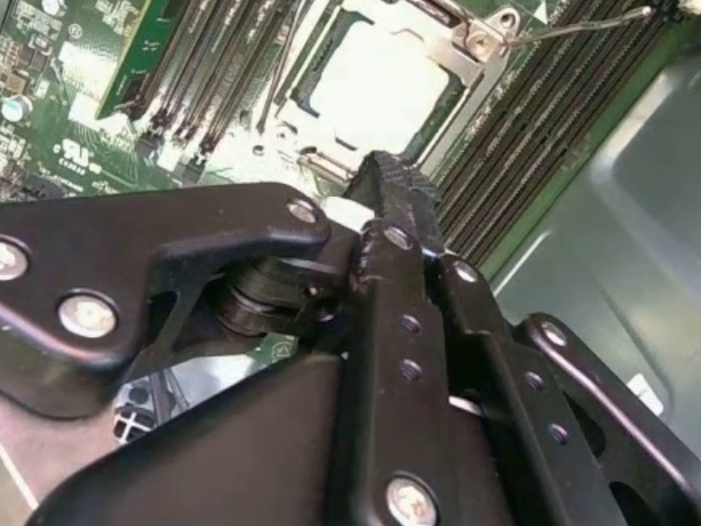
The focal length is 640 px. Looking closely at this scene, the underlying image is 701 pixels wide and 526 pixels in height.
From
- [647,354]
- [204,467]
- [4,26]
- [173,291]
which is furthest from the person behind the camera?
[4,26]

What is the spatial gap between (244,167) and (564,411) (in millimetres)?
197

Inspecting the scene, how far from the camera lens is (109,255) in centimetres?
7.8

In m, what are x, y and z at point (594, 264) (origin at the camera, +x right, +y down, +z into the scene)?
(0.088, 0.000, 0.230)

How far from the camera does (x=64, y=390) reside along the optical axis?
6.6 cm

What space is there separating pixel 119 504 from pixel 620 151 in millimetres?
244

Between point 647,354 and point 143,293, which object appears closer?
point 143,293

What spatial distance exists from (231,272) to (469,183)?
0.177 meters

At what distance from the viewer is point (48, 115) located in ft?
0.825

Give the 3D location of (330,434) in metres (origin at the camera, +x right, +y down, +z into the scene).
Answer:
(-0.002, 0.020, 0.076)

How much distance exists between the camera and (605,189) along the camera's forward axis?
247 mm

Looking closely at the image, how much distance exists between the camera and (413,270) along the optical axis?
11.6 cm

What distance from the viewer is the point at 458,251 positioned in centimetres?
28.0

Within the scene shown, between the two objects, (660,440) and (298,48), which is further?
(298,48)

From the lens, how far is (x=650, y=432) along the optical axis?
0.104 meters

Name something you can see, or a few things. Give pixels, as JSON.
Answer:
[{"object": "thin wire lever", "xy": [580, 26]}]

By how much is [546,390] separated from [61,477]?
0.065 m

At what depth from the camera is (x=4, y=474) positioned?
0.063 metres
